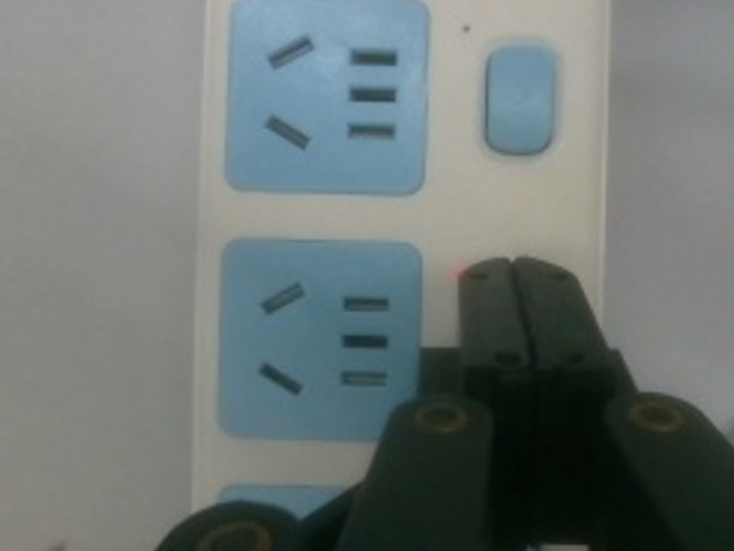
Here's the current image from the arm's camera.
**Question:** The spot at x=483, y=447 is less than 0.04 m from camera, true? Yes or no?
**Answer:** no

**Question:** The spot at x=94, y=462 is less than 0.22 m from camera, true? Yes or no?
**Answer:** yes

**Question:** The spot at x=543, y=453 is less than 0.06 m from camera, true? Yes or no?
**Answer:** no

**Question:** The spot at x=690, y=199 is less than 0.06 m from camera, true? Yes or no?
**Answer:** no

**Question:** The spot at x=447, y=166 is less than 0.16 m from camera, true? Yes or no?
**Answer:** yes

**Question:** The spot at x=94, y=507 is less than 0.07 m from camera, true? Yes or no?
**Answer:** no

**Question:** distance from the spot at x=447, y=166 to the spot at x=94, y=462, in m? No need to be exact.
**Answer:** 0.10 m

